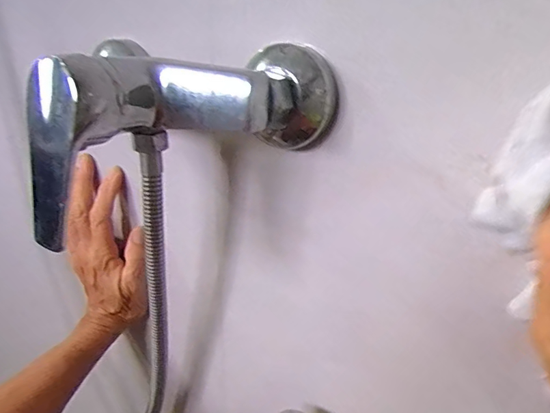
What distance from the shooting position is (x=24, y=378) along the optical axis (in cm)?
37.3

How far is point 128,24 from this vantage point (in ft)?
1.093

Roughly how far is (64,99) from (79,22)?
2.44 inches

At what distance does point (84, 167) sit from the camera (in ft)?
1.357

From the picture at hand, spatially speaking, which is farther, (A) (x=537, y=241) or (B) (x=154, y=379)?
(B) (x=154, y=379)

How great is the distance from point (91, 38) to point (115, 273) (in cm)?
19.8

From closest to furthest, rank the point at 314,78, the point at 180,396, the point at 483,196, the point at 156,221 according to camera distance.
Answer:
the point at 483,196, the point at 314,78, the point at 156,221, the point at 180,396

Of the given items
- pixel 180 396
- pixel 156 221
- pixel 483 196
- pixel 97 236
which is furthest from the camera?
pixel 180 396

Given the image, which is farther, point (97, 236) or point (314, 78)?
point (97, 236)

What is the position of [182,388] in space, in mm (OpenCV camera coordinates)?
(-90, 176, 435)

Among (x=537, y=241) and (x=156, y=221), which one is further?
(x=156, y=221)

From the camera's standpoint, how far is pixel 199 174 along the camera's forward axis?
0.374m

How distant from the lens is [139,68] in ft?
0.890

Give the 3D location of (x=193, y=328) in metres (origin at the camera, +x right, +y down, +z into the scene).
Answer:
(-0.074, 0.110, 0.405)

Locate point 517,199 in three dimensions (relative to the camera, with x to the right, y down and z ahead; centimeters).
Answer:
(11.0, -0.3, 20.3)

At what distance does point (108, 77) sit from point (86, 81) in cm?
1.2

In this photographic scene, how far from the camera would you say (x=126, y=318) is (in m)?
0.412

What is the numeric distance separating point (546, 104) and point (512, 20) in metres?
1.949

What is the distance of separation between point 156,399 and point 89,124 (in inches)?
11.31

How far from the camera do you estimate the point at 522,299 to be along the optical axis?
241 millimetres

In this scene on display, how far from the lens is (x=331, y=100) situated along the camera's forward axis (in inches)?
10.60

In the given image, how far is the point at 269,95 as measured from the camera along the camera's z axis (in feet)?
0.808

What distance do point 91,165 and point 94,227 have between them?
65 mm
